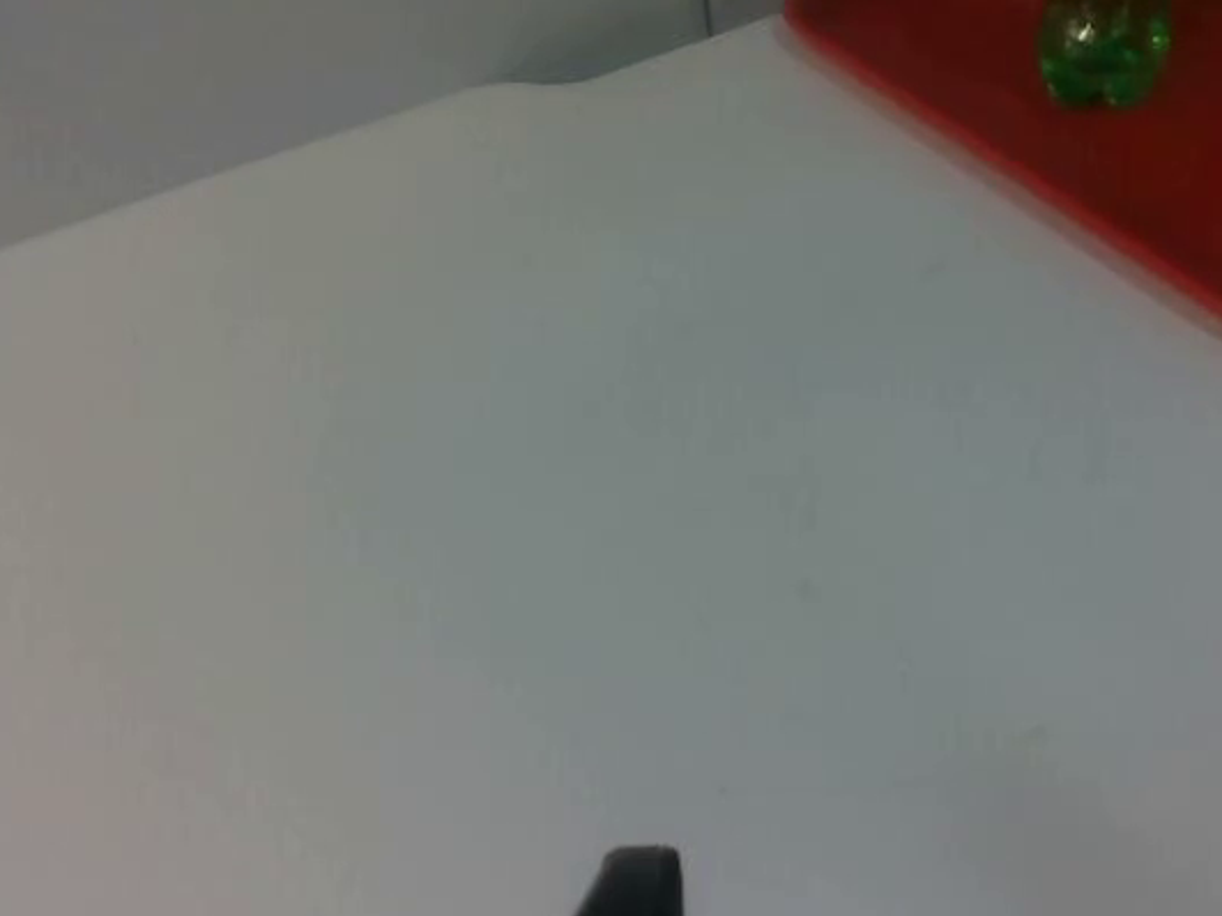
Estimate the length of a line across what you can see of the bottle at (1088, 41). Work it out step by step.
True span ~ 6.0 cm
Edge pixels: (1039, 41), (1170, 41)
Span in pixels = 1170 - 1039 = 131 px
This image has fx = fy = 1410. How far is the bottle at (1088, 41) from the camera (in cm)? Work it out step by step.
Depth = focal length * true span / span in pixels = 1410 * 6.0 / 131 = 64.6 cm
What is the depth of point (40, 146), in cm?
66.3
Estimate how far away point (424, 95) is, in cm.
73.4
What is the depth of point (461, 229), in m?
0.67
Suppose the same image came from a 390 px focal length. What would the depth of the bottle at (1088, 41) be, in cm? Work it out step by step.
Depth = focal length * true span / span in pixels = 390 * 6.0 / 131 = 17.9 cm
